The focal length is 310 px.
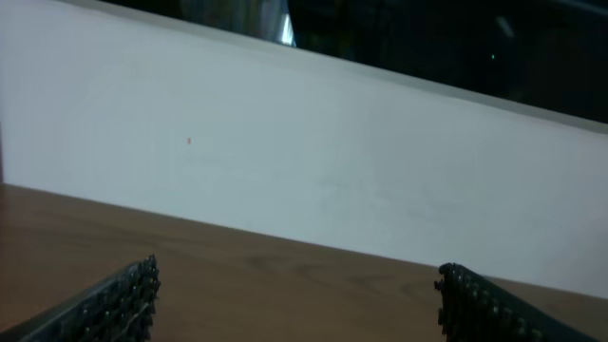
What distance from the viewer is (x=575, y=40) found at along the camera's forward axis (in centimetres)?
59.5

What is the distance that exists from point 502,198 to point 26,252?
2.796 ft

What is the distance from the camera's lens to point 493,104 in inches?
23.82

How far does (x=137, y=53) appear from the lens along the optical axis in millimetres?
547

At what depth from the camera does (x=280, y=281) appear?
1.706 feet

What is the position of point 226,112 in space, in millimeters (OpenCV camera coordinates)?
(-151, -112, 582)

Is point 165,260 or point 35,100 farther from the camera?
point 35,100

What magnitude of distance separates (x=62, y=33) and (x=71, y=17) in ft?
0.111

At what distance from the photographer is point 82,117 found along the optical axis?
575mm

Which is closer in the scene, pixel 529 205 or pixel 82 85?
pixel 82 85

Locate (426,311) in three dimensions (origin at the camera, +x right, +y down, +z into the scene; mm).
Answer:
(208, 242, 534)

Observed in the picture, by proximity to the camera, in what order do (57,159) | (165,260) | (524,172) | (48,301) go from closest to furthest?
(48,301)
(165,260)
(57,159)
(524,172)

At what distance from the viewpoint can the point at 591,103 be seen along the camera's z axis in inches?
24.86

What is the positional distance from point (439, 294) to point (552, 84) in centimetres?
47.9

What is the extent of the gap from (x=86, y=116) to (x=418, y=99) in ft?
2.058

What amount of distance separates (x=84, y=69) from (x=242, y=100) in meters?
0.289

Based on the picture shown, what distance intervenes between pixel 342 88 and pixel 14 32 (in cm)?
58.1

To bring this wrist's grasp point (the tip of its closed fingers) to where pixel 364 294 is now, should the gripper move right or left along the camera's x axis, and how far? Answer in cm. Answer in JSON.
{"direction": "right", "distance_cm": 10.2}

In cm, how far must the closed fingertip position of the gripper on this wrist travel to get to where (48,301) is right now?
44.2

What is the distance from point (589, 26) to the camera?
0.588 meters

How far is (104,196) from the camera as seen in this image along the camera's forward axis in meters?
0.621

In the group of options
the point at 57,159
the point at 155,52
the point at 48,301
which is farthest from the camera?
the point at 57,159

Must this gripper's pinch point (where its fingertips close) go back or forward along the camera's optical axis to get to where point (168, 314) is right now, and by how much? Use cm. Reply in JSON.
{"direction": "forward", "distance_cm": 30.6}

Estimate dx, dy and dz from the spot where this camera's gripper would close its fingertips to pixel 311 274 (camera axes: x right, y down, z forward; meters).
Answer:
(0.009, 0.152, 0.465)

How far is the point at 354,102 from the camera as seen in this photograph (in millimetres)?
584

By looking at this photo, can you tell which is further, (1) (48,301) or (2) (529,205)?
(2) (529,205)

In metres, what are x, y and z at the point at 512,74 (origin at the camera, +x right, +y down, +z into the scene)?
(0.407, -0.192, 0.604)
